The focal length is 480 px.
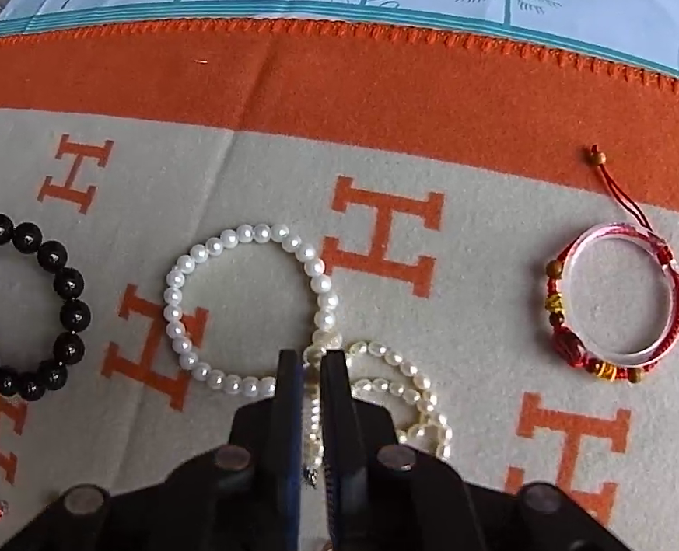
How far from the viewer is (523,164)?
7.47 inches

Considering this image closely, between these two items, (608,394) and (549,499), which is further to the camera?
(608,394)

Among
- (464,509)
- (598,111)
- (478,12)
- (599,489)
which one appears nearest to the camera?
(464,509)

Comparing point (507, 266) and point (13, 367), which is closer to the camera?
point (507, 266)

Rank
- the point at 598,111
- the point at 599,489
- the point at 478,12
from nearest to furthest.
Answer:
the point at 599,489 → the point at 598,111 → the point at 478,12

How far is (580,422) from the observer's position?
15.6 cm

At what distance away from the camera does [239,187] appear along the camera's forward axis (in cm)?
20.9

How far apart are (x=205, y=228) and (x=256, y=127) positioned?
0.055 metres

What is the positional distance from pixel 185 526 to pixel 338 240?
5.62 inches

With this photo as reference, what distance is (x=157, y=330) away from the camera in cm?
19.4

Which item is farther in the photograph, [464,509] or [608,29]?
[608,29]

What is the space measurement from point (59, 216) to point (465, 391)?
0.715 ft

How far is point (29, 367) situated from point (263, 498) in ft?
0.622

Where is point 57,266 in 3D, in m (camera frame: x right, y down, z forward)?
(-0.137, -0.002, 0.204)

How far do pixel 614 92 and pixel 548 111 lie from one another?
4.1cm

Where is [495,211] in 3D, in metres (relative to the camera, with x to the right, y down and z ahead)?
(0.064, -0.025, 0.185)

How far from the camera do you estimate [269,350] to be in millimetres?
184

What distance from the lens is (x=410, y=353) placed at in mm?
175

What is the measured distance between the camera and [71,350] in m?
0.190

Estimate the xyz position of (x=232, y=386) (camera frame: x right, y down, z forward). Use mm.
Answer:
(-41, 44, 180)

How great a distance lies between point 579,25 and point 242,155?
0.636 feet

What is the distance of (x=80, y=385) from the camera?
7.57 inches

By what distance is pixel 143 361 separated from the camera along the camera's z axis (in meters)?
0.191
